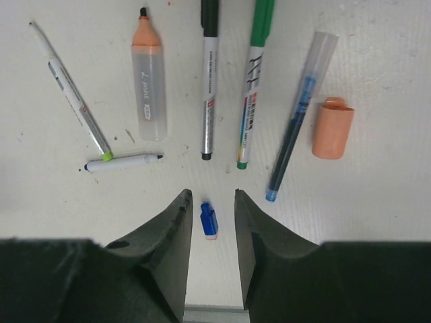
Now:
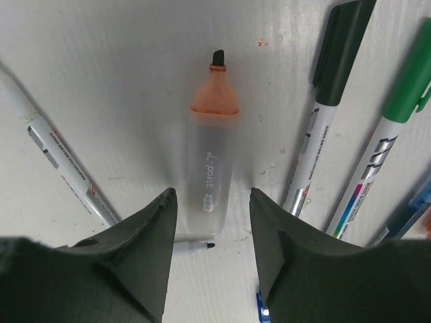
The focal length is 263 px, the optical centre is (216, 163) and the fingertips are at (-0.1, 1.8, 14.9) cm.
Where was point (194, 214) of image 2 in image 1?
[142, 123]
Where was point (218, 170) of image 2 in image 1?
[150, 85]
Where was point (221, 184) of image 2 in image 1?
[154, 97]
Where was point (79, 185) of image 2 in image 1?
[76, 103]
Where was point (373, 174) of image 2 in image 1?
[254, 87]
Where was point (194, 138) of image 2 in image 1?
[135, 65]
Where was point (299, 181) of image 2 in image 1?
[203, 95]
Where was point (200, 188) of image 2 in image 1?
[141, 101]
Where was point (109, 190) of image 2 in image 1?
[95, 111]
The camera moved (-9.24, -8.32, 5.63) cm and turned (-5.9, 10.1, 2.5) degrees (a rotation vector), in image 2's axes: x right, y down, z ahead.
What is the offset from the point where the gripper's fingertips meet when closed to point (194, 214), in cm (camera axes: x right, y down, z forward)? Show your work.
In image 1: (142, 123)
Lens distortion: small
Corrected for the turn = (142, 123) rotated by (5.9, -10.1, -2.5) degrees = (84, 95)
Parallax in y = 95 - 214 = -119 px
Pixels from centre = 95 - 163 = -68 px
Depth = (focal length * move down - pixels from centre * move ahead) / parallax = (263 * (-8.32) - (-68) * 5.63) / (-119) = (-2188.16 - (-382.84)) / (-119) = -1805.32 / (-119) = 15.2 cm
Right of the camera = (x - centre x) * depth / focal length = (194 - 216) * 15.2 / 263 = -1.3 cm
Down from the camera = (y - centre y) * depth / focal length = (214 - 163) * 15.2 / 263 = 2.9 cm
From the fingertips = (right, down, depth) - fingertips = (-1.3, 2.9, 15.2) - (-0.1, 1.8, 14.9) = (-1.2, 1.1, 0.3) cm
If I closed now, would that point be between the fingertips? yes
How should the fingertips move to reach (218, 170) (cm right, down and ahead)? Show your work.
In image 1: (150, 85)
Lens distortion: small
Corrected for the turn = (150, 85) rotated by (5.9, -10.1, -2.5) degrees = (90, 53)
Parallax in x = 90 - 218 = -128 px
Pixels from centre = 90 - 216 = -126 px
Depth = (focal length * move right - pixels from centre * move ahead) / parallax = (263 * (-9.24) - (-126) * 5.63) / (-128) = (-2430.12 - (-709.38)) / (-128) = -1720.74 / (-128) = 13.4 cm
Right of the camera = (x - centre x) * depth / focal length = (218 - 216) * 13.4 / 263 = 0.1 cm
Down from the camera = (y - centre y) * depth / focal length = (170 - 163) * 13.4 / 263 = 0.4 cm
From the fingertips = (right, down, depth) - fingertips = (0.1, 0.4, 13.4) - (-0.1, 1.8, 14.9) = (0.2, -1.4, -1.5) cm
If I closed now, would that point be between the fingertips? no
